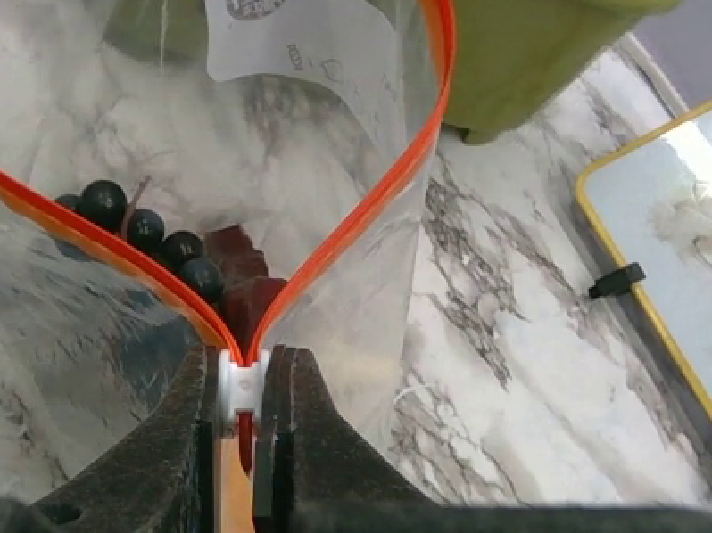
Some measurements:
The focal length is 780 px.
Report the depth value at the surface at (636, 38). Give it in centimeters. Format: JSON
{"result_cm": 77.9}
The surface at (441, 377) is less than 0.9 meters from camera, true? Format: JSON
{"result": true}
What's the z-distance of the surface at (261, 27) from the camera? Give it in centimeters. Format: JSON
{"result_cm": 25.6}
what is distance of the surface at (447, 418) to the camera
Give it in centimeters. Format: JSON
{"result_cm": 45.6}
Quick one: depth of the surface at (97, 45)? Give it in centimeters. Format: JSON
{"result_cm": 24.3}
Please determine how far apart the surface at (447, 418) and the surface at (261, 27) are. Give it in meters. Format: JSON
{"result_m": 0.274}
